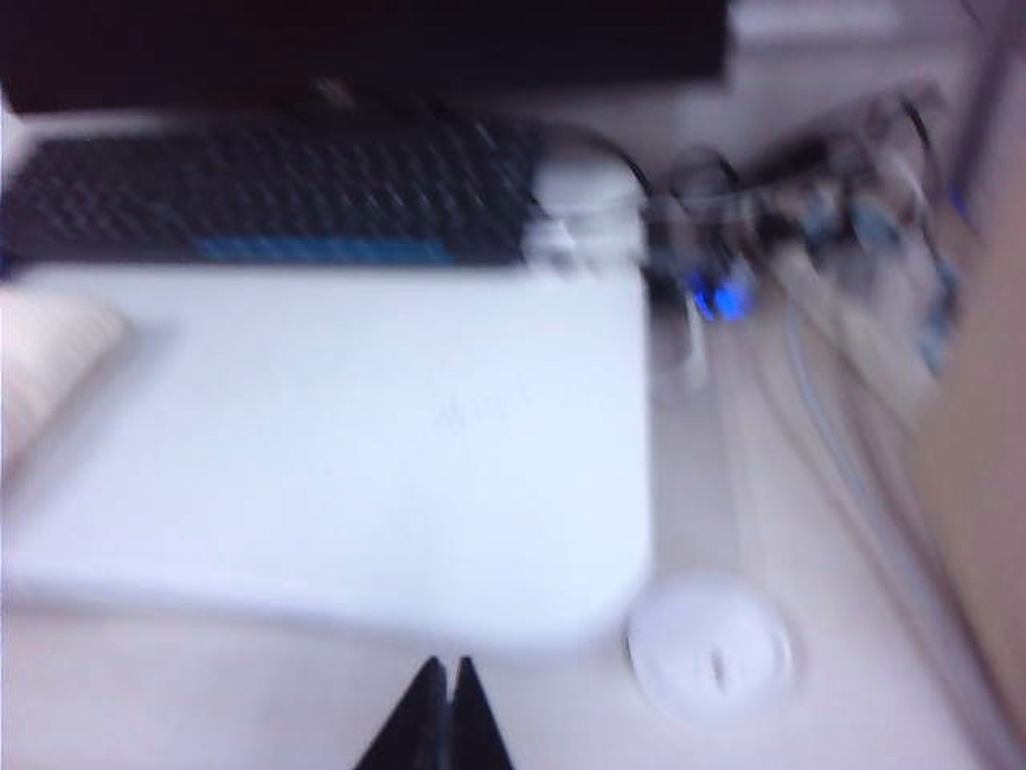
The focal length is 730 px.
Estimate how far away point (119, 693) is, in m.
0.326
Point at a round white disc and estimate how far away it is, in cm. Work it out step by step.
Pixel: (709, 650)
Edges: (630, 662), (786, 624)
Size in pixels = √((786 − 630)² + (662 − 624)²) = 161 px
Physical size ≈ 7.2 cm
Distance = focal length × physical size ÷ size in pixels = 730 × 7.2 ÷ 161 = 32.6 cm
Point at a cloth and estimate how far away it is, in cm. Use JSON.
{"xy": [48, 377], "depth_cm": 39.5}
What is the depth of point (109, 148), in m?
0.598
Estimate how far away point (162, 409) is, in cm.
39.7
